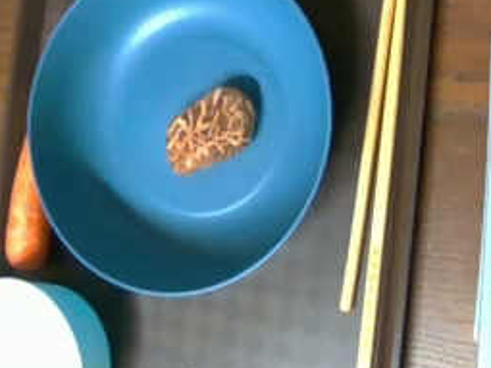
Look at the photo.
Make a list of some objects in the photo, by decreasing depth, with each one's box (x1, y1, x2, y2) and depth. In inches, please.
orange carrot: [6, 137, 50, 270]; 17.0 in
brown patterned food item: [166, 87, 256, 175]; 14.7 in

